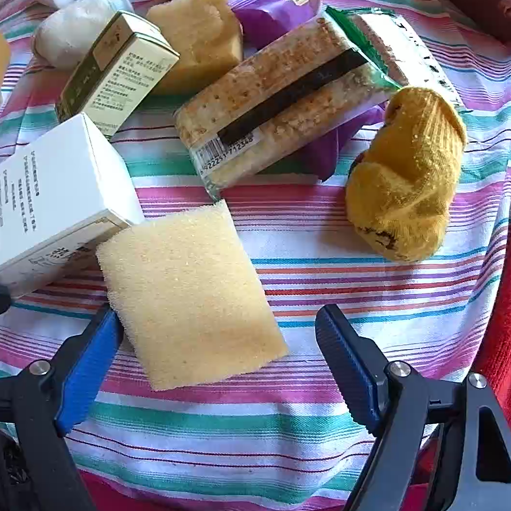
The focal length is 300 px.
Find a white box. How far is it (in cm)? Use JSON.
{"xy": [36, 201], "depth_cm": 10.4}
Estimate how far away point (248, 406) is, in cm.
12.6
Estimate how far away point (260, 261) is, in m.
0.143
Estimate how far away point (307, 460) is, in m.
0.113
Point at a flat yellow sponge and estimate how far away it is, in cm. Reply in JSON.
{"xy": [191, 293], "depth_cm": 10.6}
